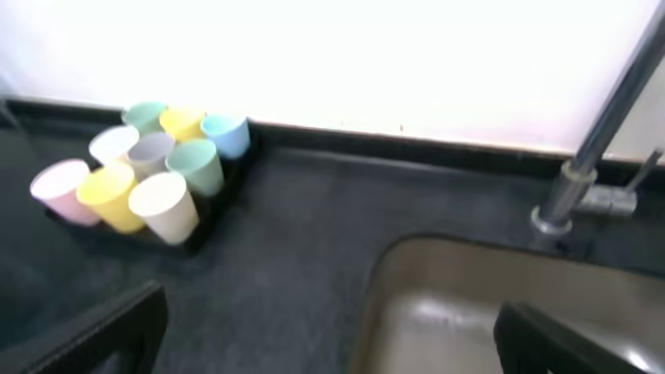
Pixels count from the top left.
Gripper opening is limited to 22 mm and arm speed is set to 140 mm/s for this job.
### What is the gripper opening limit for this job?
22 mm

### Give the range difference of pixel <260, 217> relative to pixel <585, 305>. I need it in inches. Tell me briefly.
Close to 4.6 inches.

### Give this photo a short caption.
Pastel cups beside a sink

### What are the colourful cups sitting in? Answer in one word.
Tray

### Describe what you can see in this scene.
A dark countertop holds a black tray of pastel cups on the left, in colours such as pink, yellow, green, blue and white. On the right is a sink basin with a metal faucet behind it. The wall at the back is bright white, and dark gripper fingers show at the bottom edge.

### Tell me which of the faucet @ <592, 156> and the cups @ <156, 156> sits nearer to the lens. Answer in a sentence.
The faucet is closer.

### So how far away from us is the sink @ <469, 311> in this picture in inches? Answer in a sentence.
Its depth is about 16.0 inches.

